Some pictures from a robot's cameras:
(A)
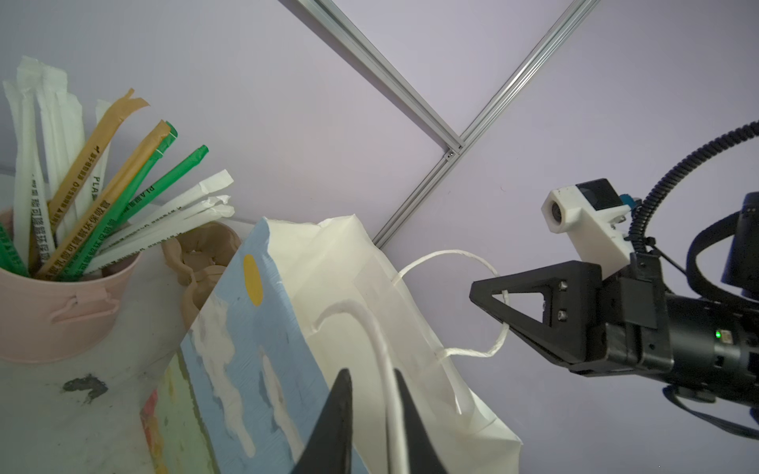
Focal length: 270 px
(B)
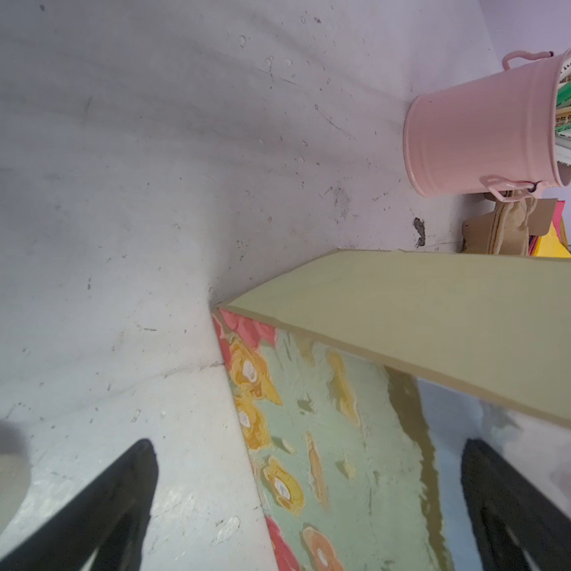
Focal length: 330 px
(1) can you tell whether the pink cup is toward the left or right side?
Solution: Right
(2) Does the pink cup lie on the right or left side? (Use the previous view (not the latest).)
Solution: Left
